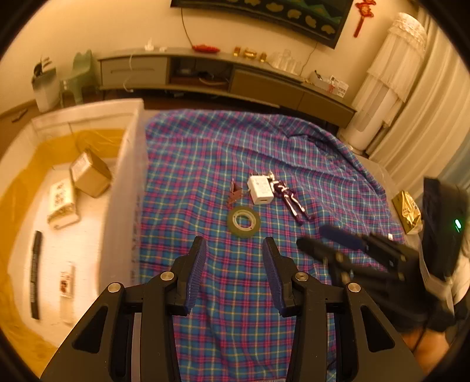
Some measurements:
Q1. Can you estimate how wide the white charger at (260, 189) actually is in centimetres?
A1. 3.5 cm

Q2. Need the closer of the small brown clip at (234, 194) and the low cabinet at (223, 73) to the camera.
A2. the small brown clip

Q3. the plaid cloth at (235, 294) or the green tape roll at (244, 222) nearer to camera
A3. the plaid cloth

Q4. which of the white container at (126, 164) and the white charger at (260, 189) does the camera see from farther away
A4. the white charger

